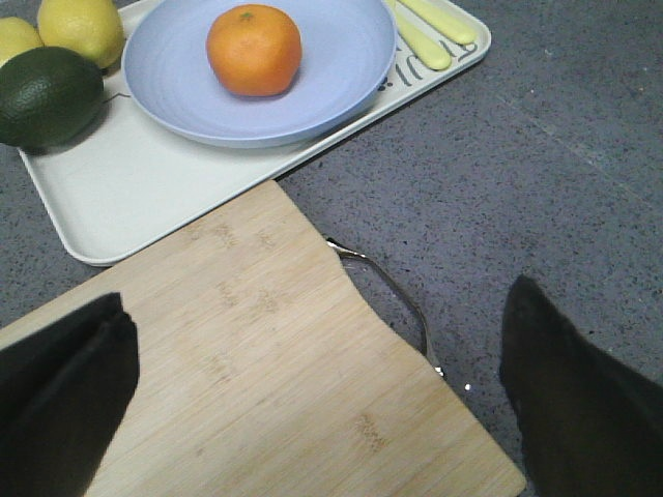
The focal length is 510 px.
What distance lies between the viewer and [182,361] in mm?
287

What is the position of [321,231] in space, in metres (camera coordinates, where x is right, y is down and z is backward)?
(-0.007, 0.004, -0.349)

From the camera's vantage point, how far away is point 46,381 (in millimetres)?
73

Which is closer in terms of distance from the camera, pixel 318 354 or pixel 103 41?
pixel 318 354

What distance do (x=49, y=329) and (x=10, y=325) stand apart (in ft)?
0.891

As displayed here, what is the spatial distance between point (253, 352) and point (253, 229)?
8.4 cm

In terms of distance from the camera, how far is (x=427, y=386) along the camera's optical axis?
0.273 m

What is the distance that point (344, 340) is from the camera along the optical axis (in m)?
0.290

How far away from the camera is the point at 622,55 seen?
1.407 ft

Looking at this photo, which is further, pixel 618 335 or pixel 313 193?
pixel 313 193

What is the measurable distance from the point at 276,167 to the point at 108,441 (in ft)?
0.943

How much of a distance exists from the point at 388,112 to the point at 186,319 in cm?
22.1

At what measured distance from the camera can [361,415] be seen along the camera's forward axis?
26.6 centimetres

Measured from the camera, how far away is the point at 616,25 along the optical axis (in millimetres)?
452

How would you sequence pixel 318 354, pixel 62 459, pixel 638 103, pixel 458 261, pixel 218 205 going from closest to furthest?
pixel 62 459 → pixel 318 354 → pixel 458 261 → pixel 218 205 → pixel 638 103

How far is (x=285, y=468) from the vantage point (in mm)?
254

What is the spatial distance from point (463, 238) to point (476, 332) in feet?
0.217

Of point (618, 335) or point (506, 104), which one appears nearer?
point (618, 335)

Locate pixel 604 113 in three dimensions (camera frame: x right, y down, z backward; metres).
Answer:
(0.209, -0.086, -0.393)

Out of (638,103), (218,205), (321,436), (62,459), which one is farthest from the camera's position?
(638,103)

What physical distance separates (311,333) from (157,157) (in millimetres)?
196

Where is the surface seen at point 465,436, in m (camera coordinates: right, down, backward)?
(0.067, 0.106, -0.258)

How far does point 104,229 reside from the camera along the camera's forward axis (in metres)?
0.358
